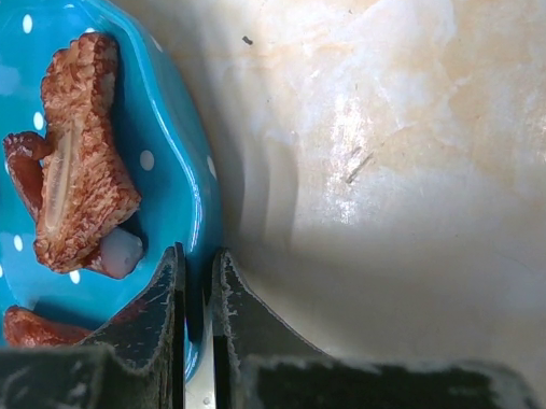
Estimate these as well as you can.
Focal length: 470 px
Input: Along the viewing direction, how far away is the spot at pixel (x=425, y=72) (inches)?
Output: 4.2 in
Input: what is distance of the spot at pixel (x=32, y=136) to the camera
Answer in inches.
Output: 6.0 in
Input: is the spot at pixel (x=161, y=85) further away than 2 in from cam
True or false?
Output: true
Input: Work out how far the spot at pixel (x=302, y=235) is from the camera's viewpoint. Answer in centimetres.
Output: 13.4 cm
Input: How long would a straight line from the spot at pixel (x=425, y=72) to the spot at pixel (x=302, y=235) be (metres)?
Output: 0.053 m
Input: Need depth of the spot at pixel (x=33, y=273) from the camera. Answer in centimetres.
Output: 20.9 cm
